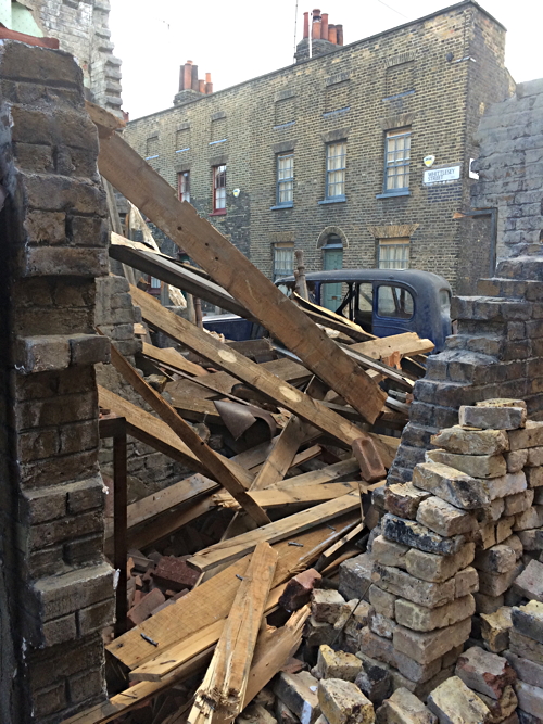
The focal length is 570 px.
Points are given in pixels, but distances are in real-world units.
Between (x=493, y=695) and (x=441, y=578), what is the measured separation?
0.72 meters

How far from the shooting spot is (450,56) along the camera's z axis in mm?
15375

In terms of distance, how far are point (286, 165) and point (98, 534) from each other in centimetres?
1930

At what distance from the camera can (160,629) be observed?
3658 mm

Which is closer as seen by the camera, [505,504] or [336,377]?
[505,504]

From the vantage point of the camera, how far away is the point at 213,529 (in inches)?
207

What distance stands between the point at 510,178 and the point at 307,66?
1425cm

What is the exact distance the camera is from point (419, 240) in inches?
642

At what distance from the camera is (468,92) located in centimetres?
1525

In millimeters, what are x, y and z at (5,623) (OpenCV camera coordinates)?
(-1309, 1290, 2818)

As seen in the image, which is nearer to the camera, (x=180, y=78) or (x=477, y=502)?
(x=477, y=502)

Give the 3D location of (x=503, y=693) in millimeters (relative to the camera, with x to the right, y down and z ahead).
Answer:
(1320, 1886, 3256)

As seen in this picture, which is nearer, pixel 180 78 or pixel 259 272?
pixel 259 272

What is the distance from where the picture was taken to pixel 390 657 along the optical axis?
11.2ft

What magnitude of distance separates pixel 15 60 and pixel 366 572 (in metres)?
3.65

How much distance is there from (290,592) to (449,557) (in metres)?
1.28

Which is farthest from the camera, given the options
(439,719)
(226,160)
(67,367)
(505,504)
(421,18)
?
(226,160)

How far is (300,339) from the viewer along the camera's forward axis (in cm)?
550

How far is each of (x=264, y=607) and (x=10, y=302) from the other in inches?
104

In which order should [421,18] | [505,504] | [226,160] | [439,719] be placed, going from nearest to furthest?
[439,719], [505,504], [421,18], [226,160]

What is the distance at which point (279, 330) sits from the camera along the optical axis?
5355 millimetres

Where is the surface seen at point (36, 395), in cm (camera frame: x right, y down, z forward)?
(-107, 15, 260)

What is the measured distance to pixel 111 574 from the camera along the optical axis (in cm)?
278
